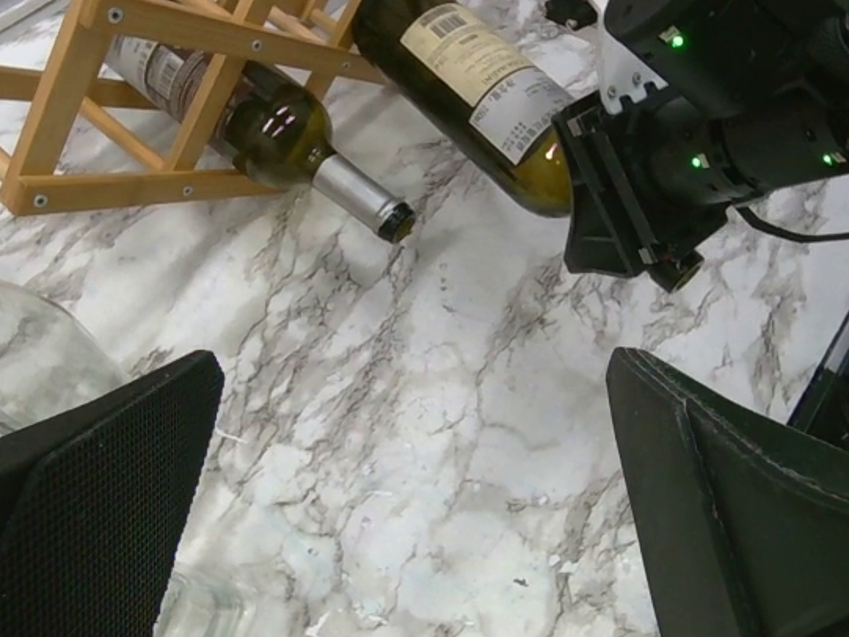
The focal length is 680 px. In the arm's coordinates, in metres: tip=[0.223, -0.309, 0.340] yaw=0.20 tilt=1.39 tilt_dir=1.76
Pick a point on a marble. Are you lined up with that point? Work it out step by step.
Marble: pixel (413, 520)
Going straight down, the gripper lands at: (379, 561)
Offset right in the picture: about 0.020 m
Offset up in the picture: about 0.025 m
Picture right, in the arm's axes = (cos(yaw), sin(yaw)) = (cos(0.20), sin(0.20)) = (0.980, 0.199)
Picture up, in the arm's axes = (-sin(yaw), cos(yaw)) = (-0.199, 0.980)
Move = offset right * picture right + offset up * picture up = 0.020 * (0.980, 0.199) + 0.025 * (-0.199, 0.980) = (0.015, 0.028) m
Target = tip + move = (0.223, -0.309) + (0.015, 0.028) = (0.238, -0.281) m
Length of the move = sqrt(0.015^2 + 0.028^2) = 0.032 m
Lined up (within 0.02 m)? 0.032 >= 0.02, so no
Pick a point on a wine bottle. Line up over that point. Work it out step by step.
Wine bottle: pixel (275, 127)
Going straight down, the gripper lands at: (379, 561)
Offset right in the picture: about -0.080 m
Offset up in the picture: about 0.241 m
Picture right, in the arm's axes = (cos(yaw), sin(yaw)) = (cos(0.20), sin(0.20)) = (0.980, 0.199)
Picture up, in the arm's axes = (-sin(yaw), cos(yaw)) = (-0.199, 0.980)
Move = offset right * picture right + offset up * picture up = -0.080 * (0.980, 0.199) + 0.241 * (-0.199, 0.980) = (-0.126, 0.220) m
Target = tip + move = (0.223, -0.309) + (-0.126, 0.220) = (0.097, -0.089) m
Length of the move = sqrt((-0.126)^2 + 0.220^2) = 0.254 m
Lined up before moving (within 0.02 m)? 0.254 >= 0.02, so no
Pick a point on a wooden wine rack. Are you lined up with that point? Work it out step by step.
Wooden wine rack: pixel (215, 25)
Going straight down, the gripper lands at: (379, 561)
Offset right in the picture: about -0.103 m
Offset up in the picture: about 0.239 m
Picture right, in the arm's axes = (cos(yaw), sin(yaw)) = (cos(0.20), sin(0.20)) = (0.980, 0.199)
Picture up, in the arm's axes = (-sin(yaw), cos(yaw)) = (-0.199, 0.980)
Move = offset right * picture right + offset up * picture up = -0.103 * (0.980, 0.199) + 0.239 * (-0.199, 0.980) = (-0.149, 0.214) m
Target = tip + move = (0.223, -0.309) + (-0.149, 0.214) = (0.074, -0.095) m
Length of the move = sqrt((-0.149)^2 + 0.214^2) = 0.261 m
Lined up (within 0.02 m)? 0.261 >= 0.02, so no
